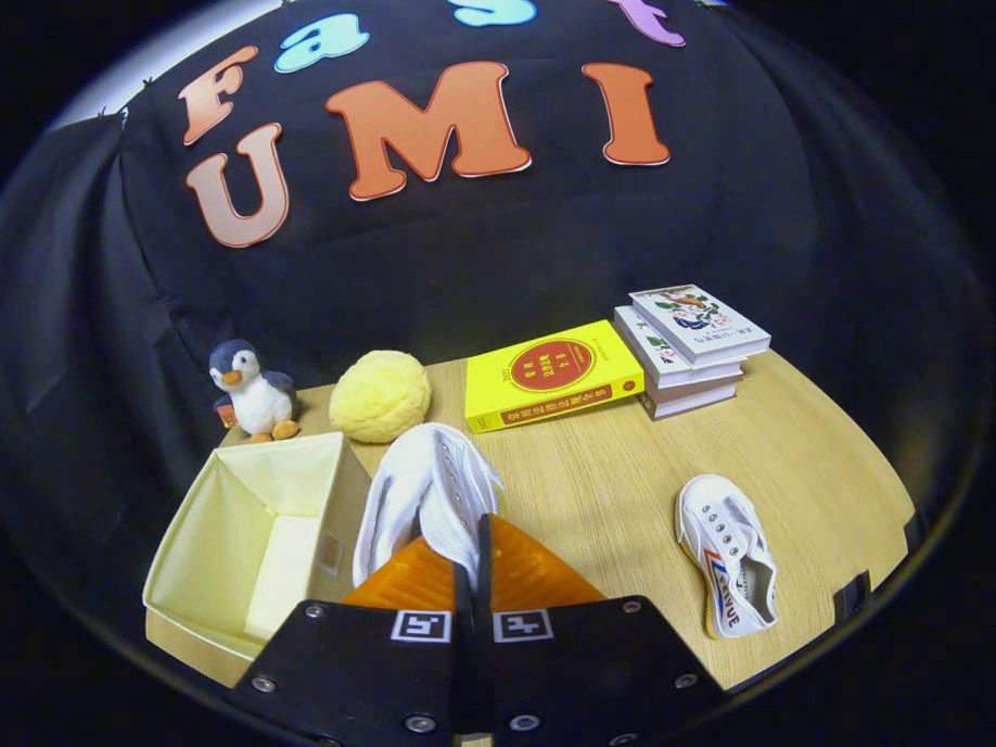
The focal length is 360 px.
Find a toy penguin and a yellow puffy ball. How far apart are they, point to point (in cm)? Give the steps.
Toy penguin: pixel (253, 389), depth: about 56.7 cm
Yellow puffy ball: pixel (381, 394), depth: about 49.1 cm
Offset across the image: about 27.4 cm
Depth offset = 56.7 - 49.1 = 7.6 cm
Straight-line distance = sqrt(offset across the image^2 + depth offset^2) = sqrt(27.4^2 + 7.6^2) = 28.4 cm
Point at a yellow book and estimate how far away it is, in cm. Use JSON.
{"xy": [551, 376], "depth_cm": 51.0}
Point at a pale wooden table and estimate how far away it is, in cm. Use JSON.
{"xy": [613, 485], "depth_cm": 37.9}
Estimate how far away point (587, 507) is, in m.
0.361
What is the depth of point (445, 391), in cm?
62.8
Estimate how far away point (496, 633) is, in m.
0.059
